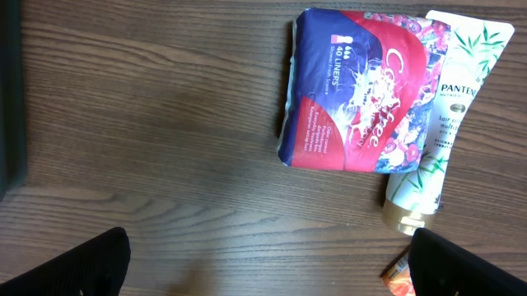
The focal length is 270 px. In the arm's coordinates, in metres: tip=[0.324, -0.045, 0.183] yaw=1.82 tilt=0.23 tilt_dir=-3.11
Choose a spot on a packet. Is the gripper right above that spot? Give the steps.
Packet: pixel (368, 57)
Spot straight below the gripper: (254, 138)
Offset right in the picture ~ 0.089 m
Offset up in the picture ~ 0.077 m
Picture right, in the arm's axes = (cos(yaw), sin(yaw)) = (cos(1.82), sin(1.82)) = (-0.247, 0.969)
Picture up, in the arm's axes = (-sin(yaw), cos(yaw)) = (-0.969, -0.247)
Move = offset right * picture right + offset up * picture up = 0.089 * (-0.247, 0.969) + 0.077 * (-0.969, -0.247) = (-0.097, 0.067) m
Goal = tip + move = (0.324, -0.045) + (-0.097, 0.067) = (0.227, 0.022) m
Distance to move = sqrt((-0.097)**2 + 0.067**2) = 0.118 m
Lined up (within 0.02 m)? 0.118 >= 0.02, so no
